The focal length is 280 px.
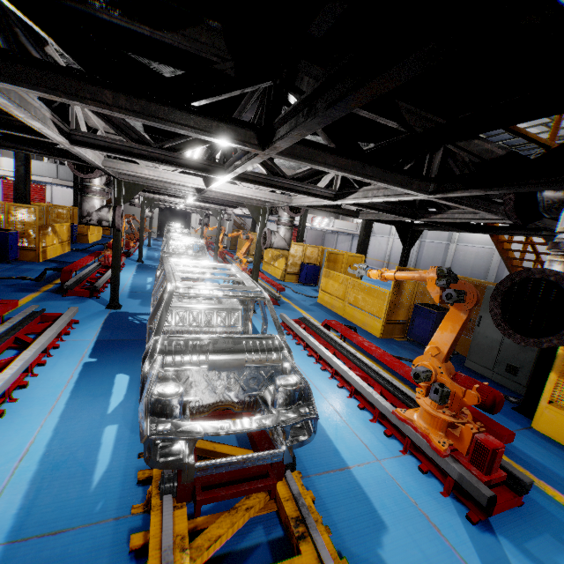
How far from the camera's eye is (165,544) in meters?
2.17

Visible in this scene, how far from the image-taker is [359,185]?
4461 mm

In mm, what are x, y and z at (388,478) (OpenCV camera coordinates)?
(1301, 2402, 3455)

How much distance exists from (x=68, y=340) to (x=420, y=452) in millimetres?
6471

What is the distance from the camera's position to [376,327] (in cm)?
884

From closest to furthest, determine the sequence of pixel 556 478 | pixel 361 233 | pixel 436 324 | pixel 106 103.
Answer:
pixel 106 103 < pixel 556 478 < pixel 436 324 < pixel 361 233

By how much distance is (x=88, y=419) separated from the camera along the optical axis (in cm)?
366

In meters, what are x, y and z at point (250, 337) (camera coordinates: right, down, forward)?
(-0.41, 0.73, 3.67)

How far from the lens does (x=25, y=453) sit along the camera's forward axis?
304cm

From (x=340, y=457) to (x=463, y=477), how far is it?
1.38m

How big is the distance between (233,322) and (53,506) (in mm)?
3664

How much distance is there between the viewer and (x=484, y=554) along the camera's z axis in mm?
2723

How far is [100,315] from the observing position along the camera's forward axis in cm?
712

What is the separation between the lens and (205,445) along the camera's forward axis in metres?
3.30

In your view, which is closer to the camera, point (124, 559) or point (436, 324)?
point (124, 559)

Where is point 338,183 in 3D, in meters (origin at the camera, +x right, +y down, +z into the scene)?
(1.00, -1.73, 4.96)

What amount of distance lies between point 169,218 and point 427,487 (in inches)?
1602

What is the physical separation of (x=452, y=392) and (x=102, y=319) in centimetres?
734

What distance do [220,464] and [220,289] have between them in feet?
7.05

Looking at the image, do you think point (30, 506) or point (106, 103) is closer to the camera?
point (106, 103)

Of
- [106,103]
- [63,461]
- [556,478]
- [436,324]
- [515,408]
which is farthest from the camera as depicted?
[436,324]

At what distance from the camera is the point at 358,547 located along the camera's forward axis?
2611 millimetres

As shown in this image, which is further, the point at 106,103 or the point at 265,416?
the point at 265,416
